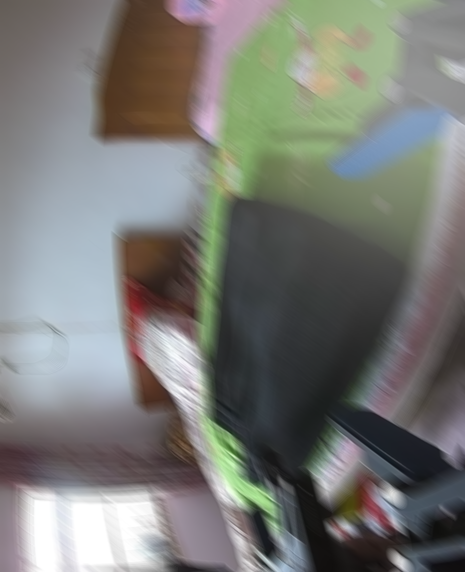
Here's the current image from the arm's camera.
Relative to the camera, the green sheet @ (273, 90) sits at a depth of 32 centimeters.
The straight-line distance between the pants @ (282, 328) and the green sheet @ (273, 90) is 33 centimeters.
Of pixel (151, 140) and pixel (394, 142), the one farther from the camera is pixel (151, 140).
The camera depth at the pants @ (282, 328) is 20 centimeters.
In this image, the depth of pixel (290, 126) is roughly 29 centimeters.
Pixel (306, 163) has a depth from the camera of 27 centimeters.
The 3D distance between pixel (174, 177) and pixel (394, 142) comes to 173 centimeters.
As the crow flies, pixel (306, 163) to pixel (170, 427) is 263 centimeters.
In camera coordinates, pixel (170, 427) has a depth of 234 centimeters.
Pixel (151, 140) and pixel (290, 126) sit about 148 centimeters from each other.
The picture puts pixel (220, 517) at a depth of 165 centimeters.
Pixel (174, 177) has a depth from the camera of 163 centimeters.
